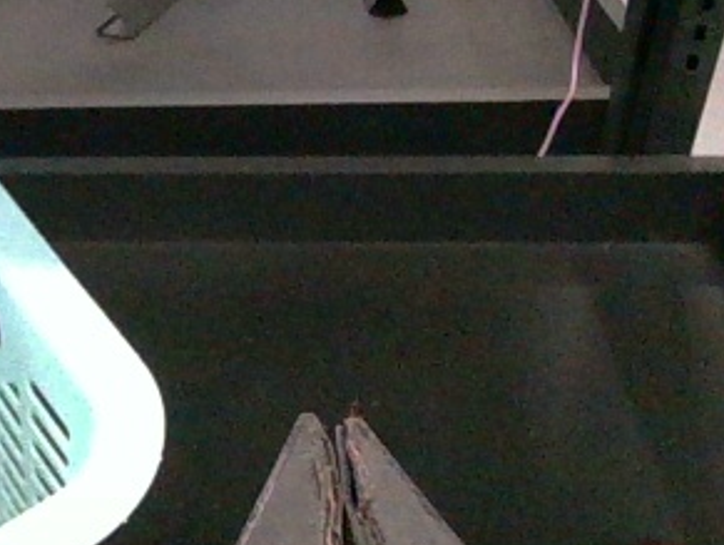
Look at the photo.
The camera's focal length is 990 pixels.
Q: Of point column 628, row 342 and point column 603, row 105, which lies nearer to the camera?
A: point column 628, row 342
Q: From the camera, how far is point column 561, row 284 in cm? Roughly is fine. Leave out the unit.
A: 80
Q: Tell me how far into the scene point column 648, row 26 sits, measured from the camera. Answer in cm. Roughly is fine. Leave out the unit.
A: 80
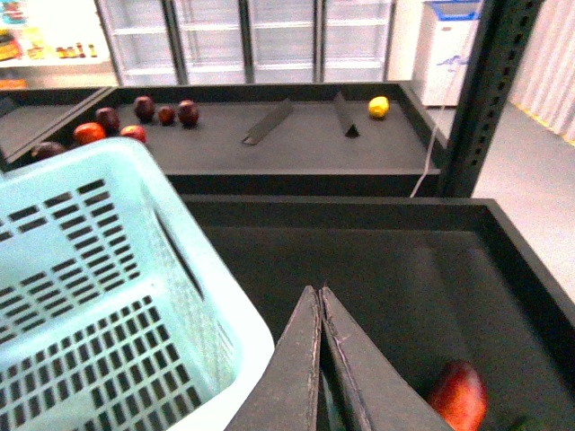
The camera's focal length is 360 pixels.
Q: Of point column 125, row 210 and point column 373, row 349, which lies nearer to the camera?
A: point column 373, row 349
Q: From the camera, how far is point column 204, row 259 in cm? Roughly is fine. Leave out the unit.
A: 25
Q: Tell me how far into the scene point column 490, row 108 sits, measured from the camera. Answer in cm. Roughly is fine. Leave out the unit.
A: 63
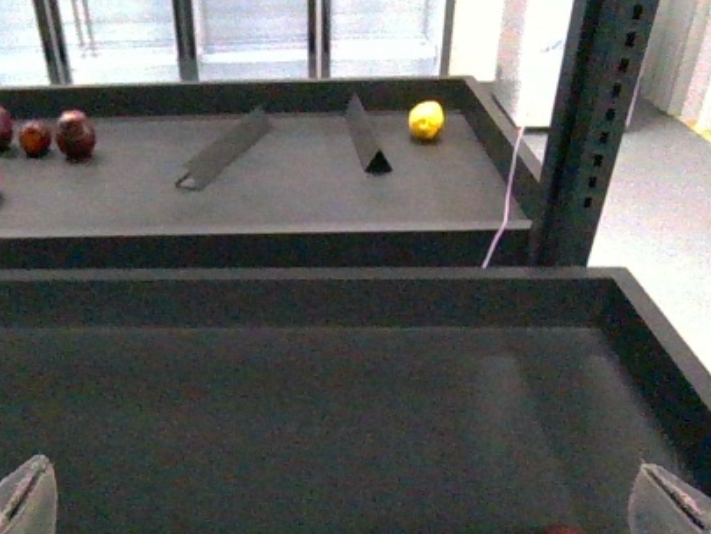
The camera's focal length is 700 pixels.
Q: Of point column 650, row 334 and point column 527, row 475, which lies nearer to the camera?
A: point column 527, row 475
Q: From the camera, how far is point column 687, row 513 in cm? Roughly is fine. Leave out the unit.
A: 9
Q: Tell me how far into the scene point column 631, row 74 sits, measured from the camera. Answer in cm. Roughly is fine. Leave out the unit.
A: 74
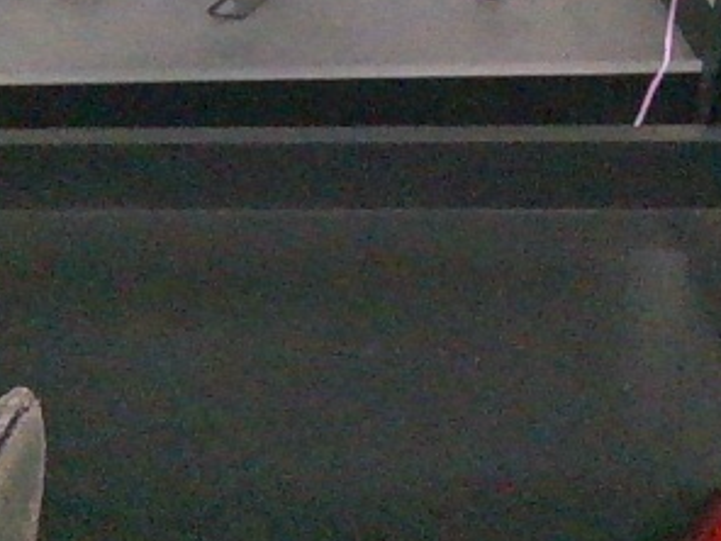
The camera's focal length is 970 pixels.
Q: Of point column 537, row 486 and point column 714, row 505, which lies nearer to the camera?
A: point column 714, row 505
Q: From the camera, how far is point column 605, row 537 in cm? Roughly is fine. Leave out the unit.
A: 57
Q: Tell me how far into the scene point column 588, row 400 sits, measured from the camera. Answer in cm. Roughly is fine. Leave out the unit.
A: 67
